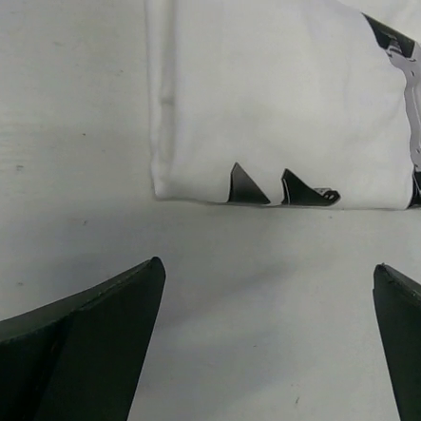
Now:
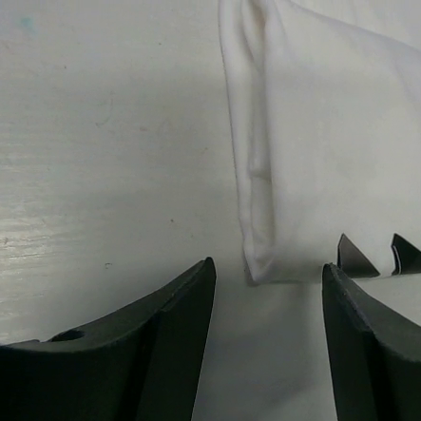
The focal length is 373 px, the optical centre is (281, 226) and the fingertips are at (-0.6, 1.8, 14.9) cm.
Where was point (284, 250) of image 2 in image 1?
[181, 171]
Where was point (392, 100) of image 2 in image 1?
[298, 47]
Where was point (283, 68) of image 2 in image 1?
[191, 4]
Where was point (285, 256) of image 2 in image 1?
[182, 176]
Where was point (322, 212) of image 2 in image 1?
[218, 142]
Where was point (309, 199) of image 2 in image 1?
[207, 128]
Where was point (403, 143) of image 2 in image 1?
[303, 89]
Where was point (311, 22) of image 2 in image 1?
out of view
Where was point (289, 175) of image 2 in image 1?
[190, 105]
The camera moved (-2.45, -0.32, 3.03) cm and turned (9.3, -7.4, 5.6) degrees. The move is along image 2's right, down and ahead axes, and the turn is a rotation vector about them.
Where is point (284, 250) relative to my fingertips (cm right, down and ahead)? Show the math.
In image 1: (181, 171)
Lens distortion: small
Without the rotation = (181, 171) rotated by (-9.3, 7.4, -5.6) degrees = (230, 240)
Disparity in x = 230 - 284 = -54 px
Pixels from centre = 230 - 281 = -51 px
Depth = (focal length * move right - pixels from centre * move ahead) / disparity = (373 * (-2.45) - (-51) * 3.03) / (-54) = (-913.85 - (-154.53)) / (-54) = -759.32 / (-54) = 14.1 cm
Right of the camera = (x - centre x) * depth / focal length = (284 - 281) * 14.1 / 373 = 0.1 cm
Down from the camera = (y - centre y) * depth / focal length = (250 - 226) * 14.1 / 373 = 0.9 cm
Offset = (right, down, depth) - fingertips = (0.1, 0.9, 14.1) - (-0.6, 1.8, 14.9) = (0.7, -0.9, -0.8) cm
Between the fingers? maybe
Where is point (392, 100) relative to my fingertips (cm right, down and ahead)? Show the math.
In image 1: (298, 47)
Lens distortion: small
Without the rotation = (298, 47) rotated by (-9.3, 7.4, -5.6) degrees = (330, 112)
Disparity in x = 330 - 392 = -62 px
Pixels from centre = 330 - 281 = 49 px
Depth = (focal length * move right - pixels from centre * move ahead) / disparity = (373 * (-2.45) - 49 * 3.03) / (-62) = (-913.85 - 148.47) / (-62) = -1062.32 / (-62) = 17.1 cm
Right of the camera = (x - centre x) * depth / focal length = (392 - 281) * 17.1 / 373 = 5.1 cm
Down from the camera = (y - centre y) * depth / focal length = (100 - 226) * 17.1 / 373 = -5.8 cm
Offset = (right, down, depth) - fingertips = (5.1, -5.8, 17.1) - (-0.6, 1.8, 14.9) = (5.7, -7.6, 2.2) cm
Between the fingers? no
